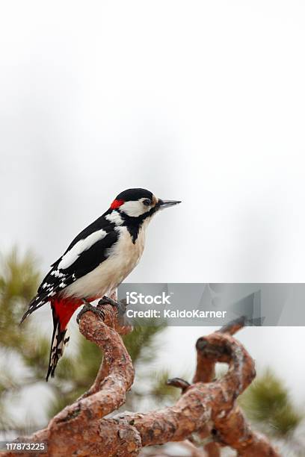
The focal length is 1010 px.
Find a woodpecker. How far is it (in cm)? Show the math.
Location: (96, 262)
Endpoints: (47, 380), (150, 192)
Size in pixels = √((150 − 47)² + (380 − 192)²) = 214 px
Physical size ≈ 21.0 cm
Distance from the camera = focal length × physical size ÷ size in pixels = 1010 × 21.0 ÷ 214 = 99.1 cm
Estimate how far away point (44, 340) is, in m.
1.100
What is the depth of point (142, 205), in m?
1.018
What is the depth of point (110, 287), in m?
0.991
